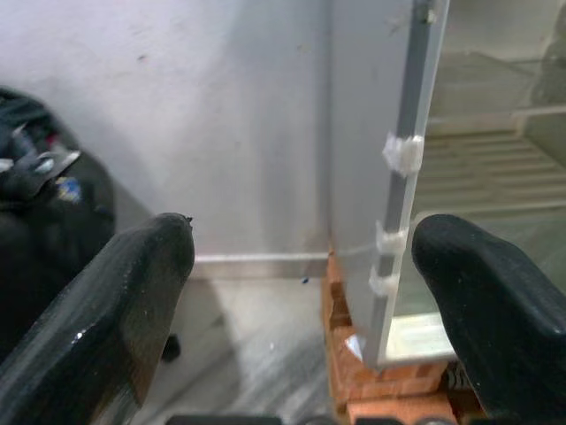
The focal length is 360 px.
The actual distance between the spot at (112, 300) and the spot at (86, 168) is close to 80.8 cm.
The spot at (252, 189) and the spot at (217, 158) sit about 11.6 cm from each other.
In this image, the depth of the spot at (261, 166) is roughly 87.9 cm.
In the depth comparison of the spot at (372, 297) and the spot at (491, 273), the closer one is the spot at (491, 273).
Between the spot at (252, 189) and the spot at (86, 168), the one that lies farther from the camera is the spot at (252, 189).
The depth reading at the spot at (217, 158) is 87.1 cm.
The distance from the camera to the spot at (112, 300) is 6.1 cm.
